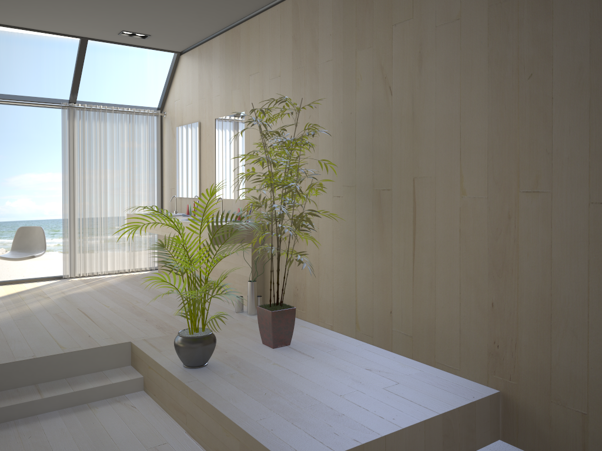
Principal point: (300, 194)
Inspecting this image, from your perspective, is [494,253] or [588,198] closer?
[588,198]

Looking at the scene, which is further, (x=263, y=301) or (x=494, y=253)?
(x=263, y=301)

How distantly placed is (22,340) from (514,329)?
3.31 metres

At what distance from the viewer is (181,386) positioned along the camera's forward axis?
2.97 m

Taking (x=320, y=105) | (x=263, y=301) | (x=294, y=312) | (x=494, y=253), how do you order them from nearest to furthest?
(x=494, y=253) < (x=294, y=312) < (x=320, y=105) < (x=263, y=301)

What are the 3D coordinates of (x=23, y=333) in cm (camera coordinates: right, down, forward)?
(-209, 106, 393)

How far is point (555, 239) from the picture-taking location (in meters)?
2.57

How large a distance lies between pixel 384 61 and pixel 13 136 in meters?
14.4

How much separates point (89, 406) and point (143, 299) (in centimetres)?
191

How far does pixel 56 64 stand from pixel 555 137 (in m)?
15.8

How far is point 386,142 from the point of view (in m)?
3.51

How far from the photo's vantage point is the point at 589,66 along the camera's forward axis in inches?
95.4

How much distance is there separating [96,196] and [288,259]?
3722mm

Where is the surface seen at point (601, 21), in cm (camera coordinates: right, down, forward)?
(137, -79, 238)

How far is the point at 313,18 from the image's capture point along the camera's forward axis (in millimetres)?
4169

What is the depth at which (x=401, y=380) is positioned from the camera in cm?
297

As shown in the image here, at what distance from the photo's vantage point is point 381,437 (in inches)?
90.9

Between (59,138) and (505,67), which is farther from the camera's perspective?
(59,138)

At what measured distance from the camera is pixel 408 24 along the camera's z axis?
3.34m

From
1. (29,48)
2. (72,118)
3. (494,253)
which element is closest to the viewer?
(494,253)

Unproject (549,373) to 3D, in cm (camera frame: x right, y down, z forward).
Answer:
(124, 89, 260)

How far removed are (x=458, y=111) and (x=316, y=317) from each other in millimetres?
2026

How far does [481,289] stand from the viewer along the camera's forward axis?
292 centimetres
